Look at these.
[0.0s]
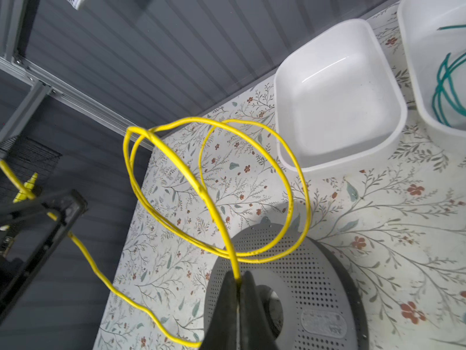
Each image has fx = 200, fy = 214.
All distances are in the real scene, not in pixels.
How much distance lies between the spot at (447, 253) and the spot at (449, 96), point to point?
18.0 centimeters
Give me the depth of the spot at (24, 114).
58.1 centimeters
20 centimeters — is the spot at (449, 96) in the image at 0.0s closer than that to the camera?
No
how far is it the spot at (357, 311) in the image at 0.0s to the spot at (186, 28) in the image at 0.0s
58.4 centimeters
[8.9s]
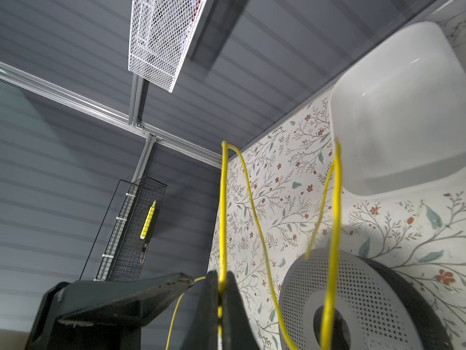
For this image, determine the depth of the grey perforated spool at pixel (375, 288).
24.5 centimeters
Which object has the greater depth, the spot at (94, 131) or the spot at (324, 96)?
The spot at (94, 131)
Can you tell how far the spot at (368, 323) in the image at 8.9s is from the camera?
24.1 centimeters
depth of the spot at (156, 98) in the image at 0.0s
67.5 centimeters
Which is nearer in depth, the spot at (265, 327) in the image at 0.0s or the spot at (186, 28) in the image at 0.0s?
The spot at (265, 327) in the image at 0.0s
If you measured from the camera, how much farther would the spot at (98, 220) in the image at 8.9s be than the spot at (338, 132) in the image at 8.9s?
32.2 centimeters
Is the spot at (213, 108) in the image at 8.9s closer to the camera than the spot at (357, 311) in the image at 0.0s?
No
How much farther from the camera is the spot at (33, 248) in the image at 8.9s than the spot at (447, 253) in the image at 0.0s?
39.1 centimeters
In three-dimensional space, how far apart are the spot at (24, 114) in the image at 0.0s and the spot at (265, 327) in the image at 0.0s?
82.7 centimeters
